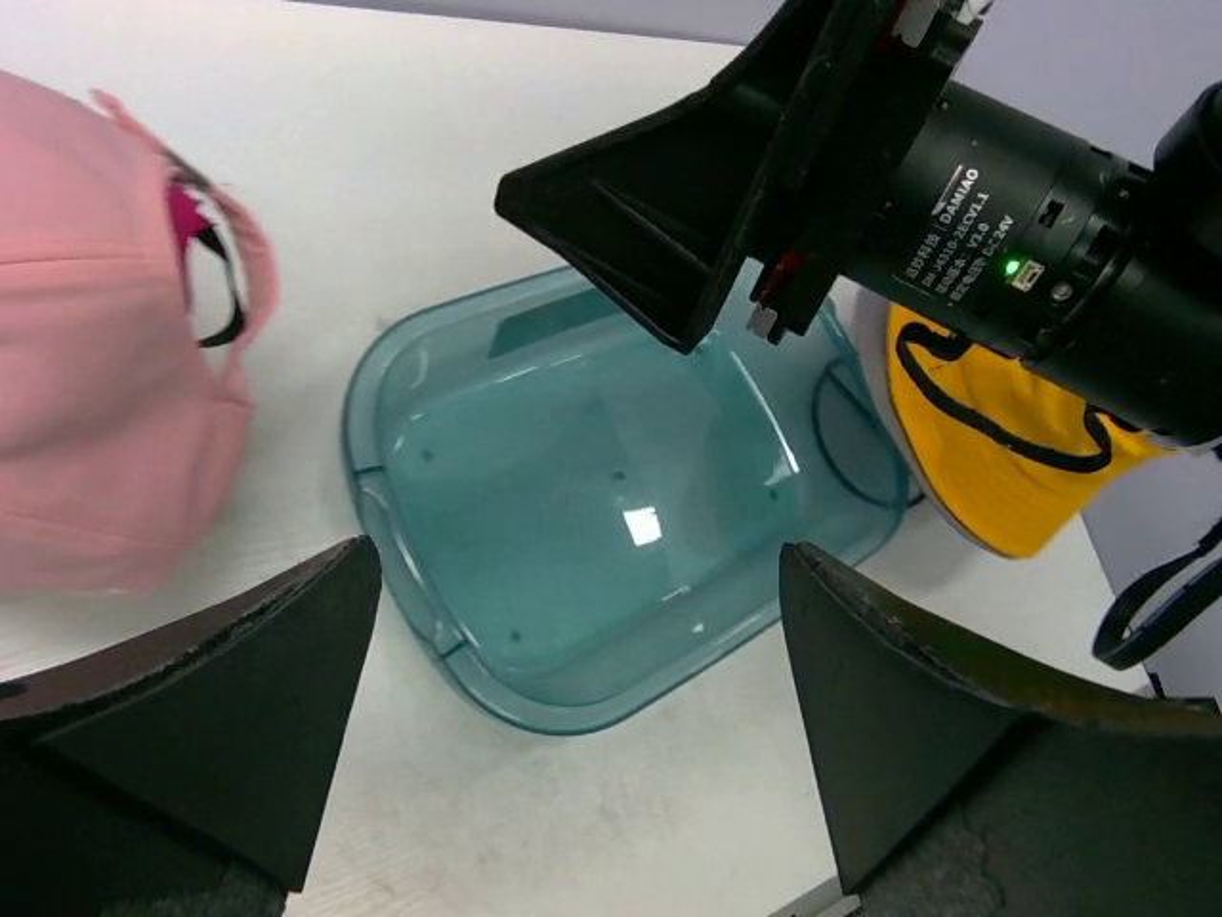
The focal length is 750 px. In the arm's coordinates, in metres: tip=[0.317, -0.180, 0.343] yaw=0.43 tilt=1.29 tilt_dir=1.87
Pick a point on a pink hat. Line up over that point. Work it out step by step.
Pink hat: at (121, 428)
Where the gripper would land: (363, 683)
Error right in the picture ≈ -0.110 m
Error up in the picture ≈ 0.059 m
Picture right, in the arm's axes = (cos(yaw), sin(yaw)) = (cos(0.43), sin(0.43)) = (0.909, 0.417)
Picture up, in the arm's axes = (-sin(yaw), cos(yaw)) = (-0.417, 0.909)
Move = error right × picture right + error up × picture up = -0.110 × (0.909, 0.417) + 0.059 × (-0.417, 0.909) = (-0.125, 0.008) m
Goal = tip + move = (0.317, -0.180) + (-0.125, 0.008) = (0.192, -0.172) m
Distance to move = √((-0.125)² + 0.008²) = 0.125 m
Already lined up (within 0.02 m)? 0.125 ≥ 0.02, so no
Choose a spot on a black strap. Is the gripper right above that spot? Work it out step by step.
Black strap: at (1062, 459)
Where the gripper would land: (363, 683)
Error right in the picture ≈ 0.352 m
Error up in the picture ≈ 0.129 m
Picture right, in the arm's axes = (cos(yaw), sin(yaw)) = (cos(0.43), sin(0.43)) = (0.909, 0.417)
Picture up, in the arm's axes = (-sin(yaw), cos(yaw)) = (-0.417, 0.909)
Move = error right × picture right + error up × picture up = 0.352 × (0.909, 0.417) + 0.129 × (-0.417, 0.909) = (0.266, 0.264) m
Goal = tip + move = (0.317, -0.180) + (0.266, 0.264) = (0.583, 0.084) m
Distance to move = √(0.266² + 0.264²) = 0.375 m
Lined up (within 0.02 m)? 0.375 ≥ 0.02, so no
